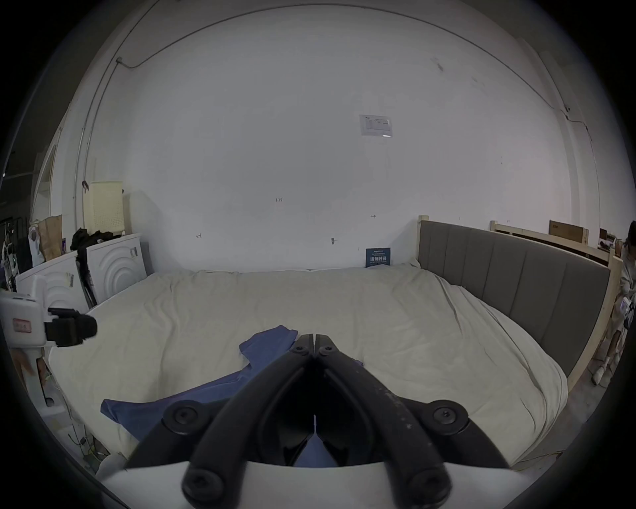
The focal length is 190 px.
[request] Find how much deeper the surface at (x=221, y=121) is than the surface at (x=327, y=376) in this image. Reply in plain English.
[reply] The depth of the surface at (x=221, y=121) exceeds that of the surface at (x=327, y=376) by 94.0 cm.
[request] Find how much deeper the surface at (x=217, y=211) is than the surface at (x=423, y=298) in this image. Reply in plain English.
[reply] The depth of the surface at (x=217, y=211) exceeds that of the surface at (x=423, y=298) by 47.7 cm.
[request] Find how much deeper the surface at (x=385, y=278) is than the surface at (x=261, y=305) in this image. Reply in plain English.
[reply] The depth of the surface at (x=385, y=278) exceeds that of the surface at (x=261, y=305) by 21.7 cm.
[request] how far away is the surface at (x=201, y=258) from the camera in this shot
Reply in plain English.
[reply] The picture puts the surface at (x=201, y=258) at a depth of 124.2 cm.
[request] How far from the surface at (x=217, y=211) is the surface at (x=423, y=298)? Reply in plain English.
[reply] Going straight from the surface at (x=423, y=298) to the surface at (x=217, y=211) covers 132.7 cm.
[request] dist the surface at (x=385, y=278) to the surface at (x=201, y=258)? Reply in plain English.
[reply] Measured in 3D, the distance from the surface at (x=385, y=278) to the surface at (x=201, y=258) is 127.4 cm.
